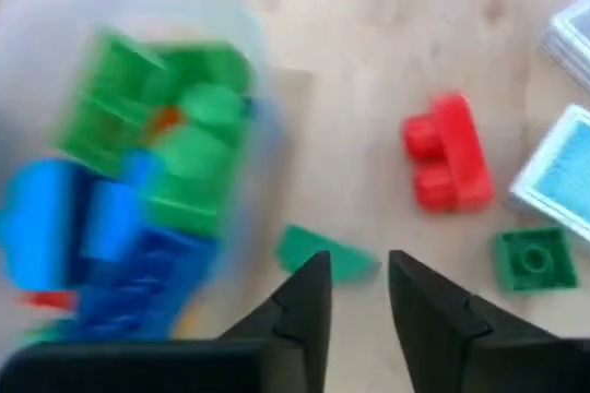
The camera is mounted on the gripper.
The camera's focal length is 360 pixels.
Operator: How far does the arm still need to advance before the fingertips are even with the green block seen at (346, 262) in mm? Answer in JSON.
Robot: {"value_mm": 80}
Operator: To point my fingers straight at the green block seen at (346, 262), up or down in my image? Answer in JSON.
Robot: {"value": "down"}
